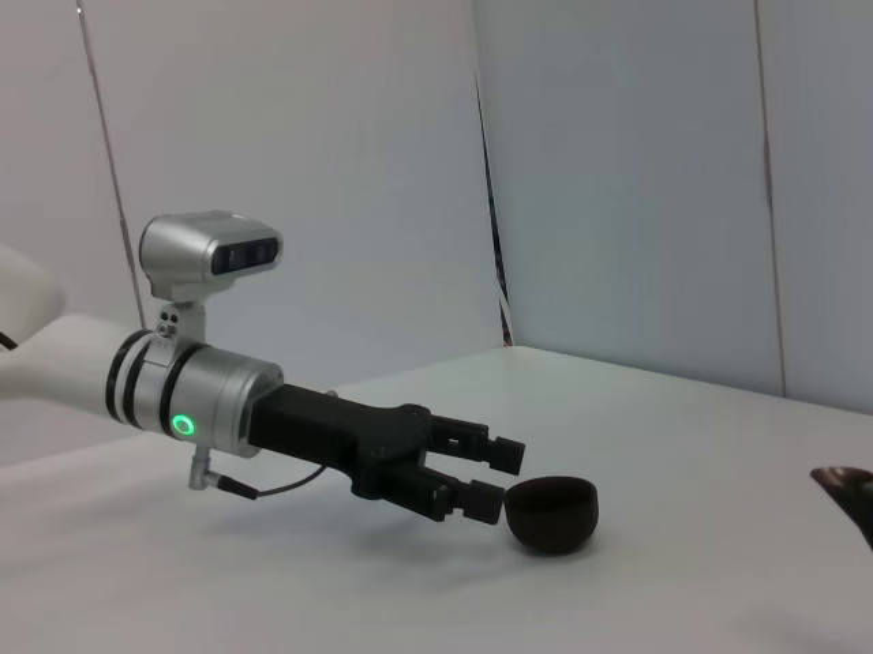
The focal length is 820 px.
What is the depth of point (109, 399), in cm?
45.2
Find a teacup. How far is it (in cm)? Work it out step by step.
Location: (553, 515)
Opposite edges: (506, 516), (598, 516)
Apparent size = 598 − 506 = 92 px
Physical size ≈ 4.8 cm
Depth = focal length × physical size / apparent size = 820 × 4.8 / 92 = 42.8 cm
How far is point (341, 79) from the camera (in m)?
0.847
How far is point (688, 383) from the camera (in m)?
0.737
